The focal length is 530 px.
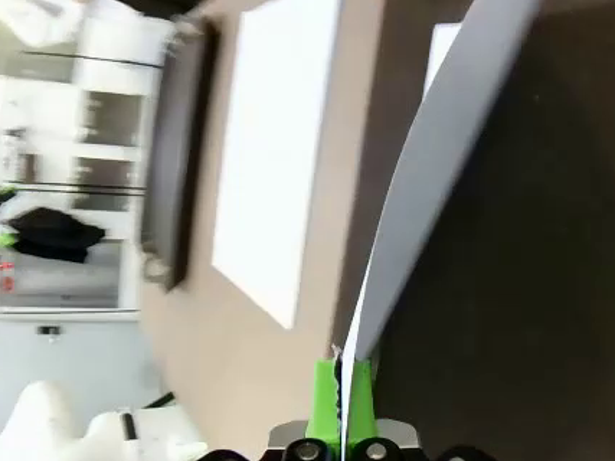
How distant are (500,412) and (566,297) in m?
0.068

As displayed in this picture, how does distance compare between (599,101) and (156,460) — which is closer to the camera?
(599,101)

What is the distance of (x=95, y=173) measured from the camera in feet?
12.945

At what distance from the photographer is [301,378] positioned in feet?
1.464

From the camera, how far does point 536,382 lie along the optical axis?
0.212 metres

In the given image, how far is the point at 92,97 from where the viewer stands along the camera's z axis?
12.581ft

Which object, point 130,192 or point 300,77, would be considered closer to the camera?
point 300,77

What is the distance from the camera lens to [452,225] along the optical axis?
0.268 meters

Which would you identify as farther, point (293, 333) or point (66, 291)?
point (66, 291)

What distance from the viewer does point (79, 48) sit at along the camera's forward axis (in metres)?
3.726

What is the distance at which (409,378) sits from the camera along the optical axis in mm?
295

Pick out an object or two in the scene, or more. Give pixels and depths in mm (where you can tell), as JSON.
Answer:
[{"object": "sheet", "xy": [467, 90]}, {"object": "tray floor", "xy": [596, 235], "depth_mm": 188}]

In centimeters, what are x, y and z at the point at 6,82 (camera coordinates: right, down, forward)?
(-235.9, -115.3, 353.2)

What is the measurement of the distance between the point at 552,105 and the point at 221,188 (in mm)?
508

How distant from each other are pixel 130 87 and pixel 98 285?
64.44 inches

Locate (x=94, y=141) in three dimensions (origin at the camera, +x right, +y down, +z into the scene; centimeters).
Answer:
(-169.3, -70.3, 389.9)

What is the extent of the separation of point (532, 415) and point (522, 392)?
1.2cm

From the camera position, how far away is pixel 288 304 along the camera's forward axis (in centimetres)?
47.6
